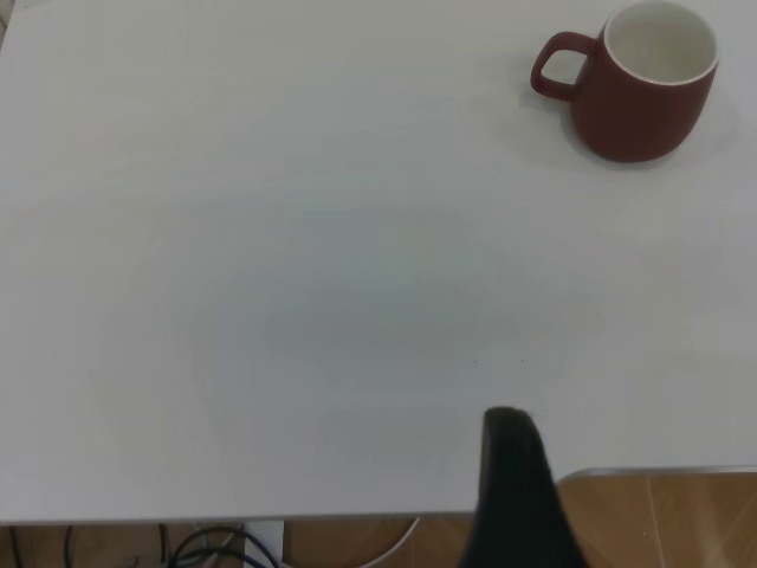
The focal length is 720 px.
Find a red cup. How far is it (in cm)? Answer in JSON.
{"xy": [636, 97], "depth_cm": 49.9}
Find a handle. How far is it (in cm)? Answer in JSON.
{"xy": [565, 40], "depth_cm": 53.3}
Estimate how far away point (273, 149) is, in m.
0.583
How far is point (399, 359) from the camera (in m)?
0.505
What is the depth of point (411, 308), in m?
0.521
